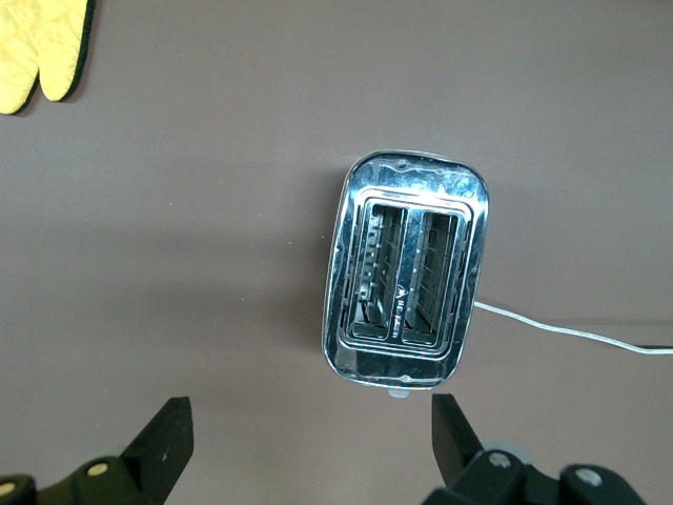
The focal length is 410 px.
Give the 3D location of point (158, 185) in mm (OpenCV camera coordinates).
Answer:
(-260, -98, 582)

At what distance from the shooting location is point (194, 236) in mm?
591

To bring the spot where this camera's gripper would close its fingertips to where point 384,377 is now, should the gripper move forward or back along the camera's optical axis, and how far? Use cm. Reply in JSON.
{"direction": "forward", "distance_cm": 27.1}

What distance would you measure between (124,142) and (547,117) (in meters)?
0.602

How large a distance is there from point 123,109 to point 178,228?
0.182 metres

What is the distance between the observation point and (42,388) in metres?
0.621

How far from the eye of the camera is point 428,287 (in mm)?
461

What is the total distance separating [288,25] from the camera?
1.832ft

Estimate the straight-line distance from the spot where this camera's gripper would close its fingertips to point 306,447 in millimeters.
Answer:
534

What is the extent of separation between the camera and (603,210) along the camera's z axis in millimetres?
591

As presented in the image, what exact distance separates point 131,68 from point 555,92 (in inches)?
23.49

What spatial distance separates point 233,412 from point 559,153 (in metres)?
0.621

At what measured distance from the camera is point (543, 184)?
586mm

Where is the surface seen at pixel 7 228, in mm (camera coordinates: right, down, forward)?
(-483, -37, 588)

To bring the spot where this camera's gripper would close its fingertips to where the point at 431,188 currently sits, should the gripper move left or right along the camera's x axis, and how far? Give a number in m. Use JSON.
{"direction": "right", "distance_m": 0.103}

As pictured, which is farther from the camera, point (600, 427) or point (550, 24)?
point (600, 427)

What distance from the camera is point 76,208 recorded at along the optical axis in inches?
23.03

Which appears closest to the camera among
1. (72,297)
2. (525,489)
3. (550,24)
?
(525,489)

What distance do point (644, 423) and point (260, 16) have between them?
839 millimetres

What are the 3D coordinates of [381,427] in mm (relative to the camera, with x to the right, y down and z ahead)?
(66, 270, 633)

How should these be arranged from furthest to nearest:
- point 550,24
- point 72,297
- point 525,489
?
1. point 72,297
2. point 550,24
3. point 525,489

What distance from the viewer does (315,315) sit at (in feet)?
1.996

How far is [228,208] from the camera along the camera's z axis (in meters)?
0.587

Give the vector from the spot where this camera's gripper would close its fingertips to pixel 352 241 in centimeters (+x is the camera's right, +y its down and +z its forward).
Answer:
(2.5, -7.3, 25.1)

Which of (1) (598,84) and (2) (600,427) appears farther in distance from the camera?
(2) (600,427)

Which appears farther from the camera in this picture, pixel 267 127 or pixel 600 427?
pixel 600 427

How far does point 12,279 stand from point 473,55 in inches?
29.27
